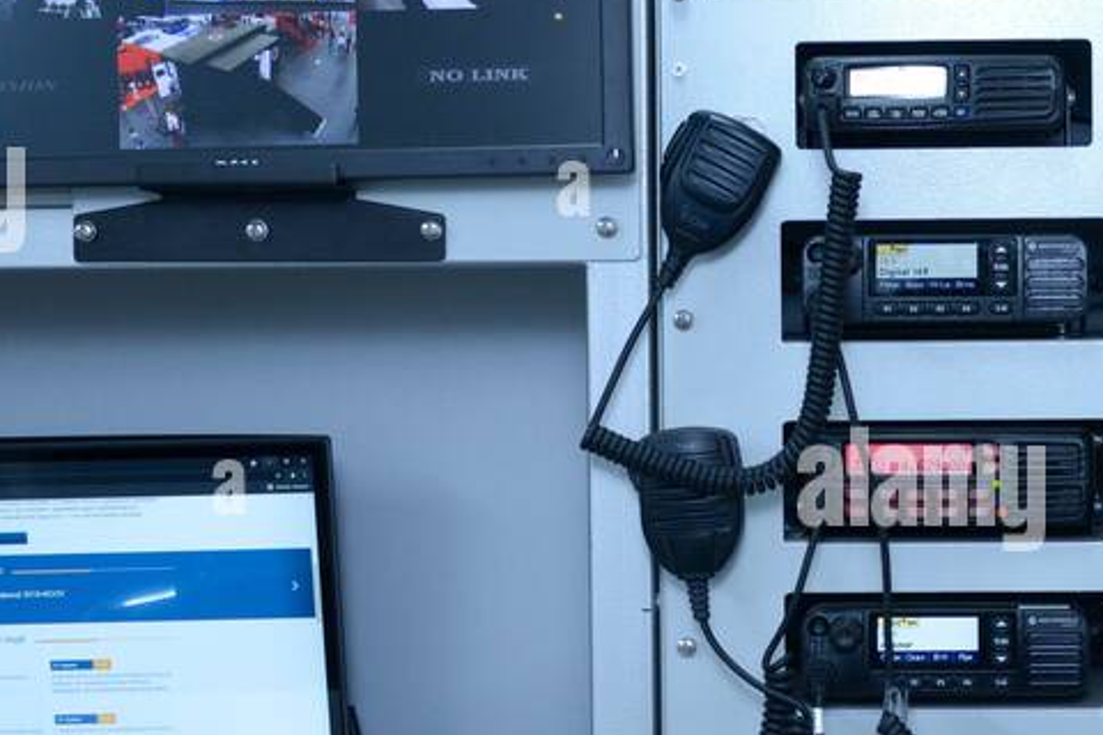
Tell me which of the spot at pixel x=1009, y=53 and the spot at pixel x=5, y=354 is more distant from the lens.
The spot at pixel x=5, y=354.

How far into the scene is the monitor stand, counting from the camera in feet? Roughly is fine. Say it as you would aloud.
Six feet.

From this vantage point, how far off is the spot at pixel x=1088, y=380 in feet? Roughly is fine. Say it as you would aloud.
Six feet.

